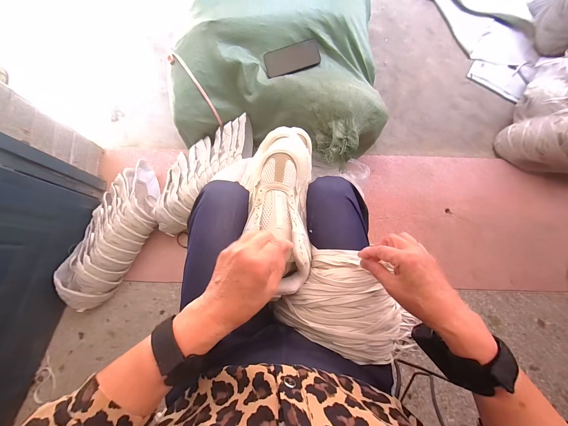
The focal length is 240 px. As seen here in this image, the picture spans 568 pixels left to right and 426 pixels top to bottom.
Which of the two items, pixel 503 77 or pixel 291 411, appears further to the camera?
pixel 503 77

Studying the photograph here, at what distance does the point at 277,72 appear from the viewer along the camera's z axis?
762mm

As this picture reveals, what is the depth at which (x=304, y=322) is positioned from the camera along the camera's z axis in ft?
1.18

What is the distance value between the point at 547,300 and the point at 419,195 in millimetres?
570

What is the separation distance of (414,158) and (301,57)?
22.74 inches

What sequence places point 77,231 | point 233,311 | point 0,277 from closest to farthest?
point 233,311, point 0,277, point 77,231

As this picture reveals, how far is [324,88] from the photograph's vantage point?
64.9 centimetres

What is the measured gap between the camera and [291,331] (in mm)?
382

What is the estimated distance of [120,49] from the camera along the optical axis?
1.34 meters

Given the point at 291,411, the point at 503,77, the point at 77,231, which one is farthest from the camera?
the point at 503,77

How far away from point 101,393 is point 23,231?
2.104 ft

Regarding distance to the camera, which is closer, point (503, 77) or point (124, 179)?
point (124, 179)

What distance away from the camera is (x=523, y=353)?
82.8cm

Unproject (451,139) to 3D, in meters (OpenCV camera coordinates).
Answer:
(0.704, -0.309, 1.027)

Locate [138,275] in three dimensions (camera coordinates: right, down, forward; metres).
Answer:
(-0.484, 0.210, 0.816)

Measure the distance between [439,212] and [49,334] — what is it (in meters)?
1.36

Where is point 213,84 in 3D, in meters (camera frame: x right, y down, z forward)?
(-0.218, -0.399, 0.759)

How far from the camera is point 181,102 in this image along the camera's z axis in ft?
2.50

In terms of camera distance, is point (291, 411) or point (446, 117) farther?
point (446, 117)

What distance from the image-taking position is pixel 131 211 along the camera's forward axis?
0.72 m

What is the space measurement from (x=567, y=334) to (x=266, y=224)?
119.9 cm

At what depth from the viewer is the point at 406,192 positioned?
924 mm

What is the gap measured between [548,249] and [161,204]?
4.530ft
